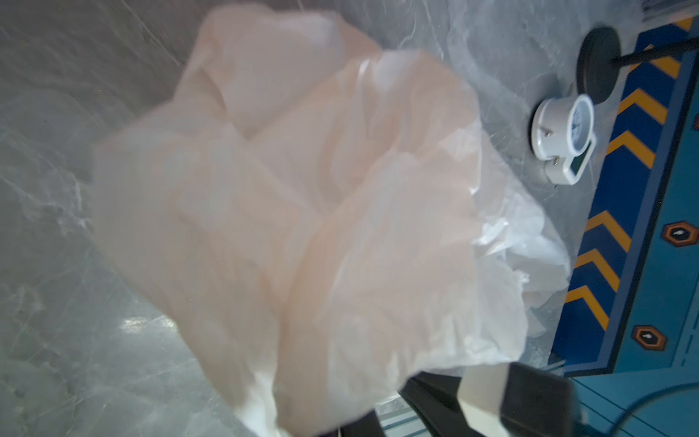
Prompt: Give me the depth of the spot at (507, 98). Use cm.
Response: The depth is 34.9 cm.

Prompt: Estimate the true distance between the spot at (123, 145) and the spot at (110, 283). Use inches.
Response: Just about 4.0 in.

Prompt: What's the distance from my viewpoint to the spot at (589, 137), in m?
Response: It's about 0.374 m away.

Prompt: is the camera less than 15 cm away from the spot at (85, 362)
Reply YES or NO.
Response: NO

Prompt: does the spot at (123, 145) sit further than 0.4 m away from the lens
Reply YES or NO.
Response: NO

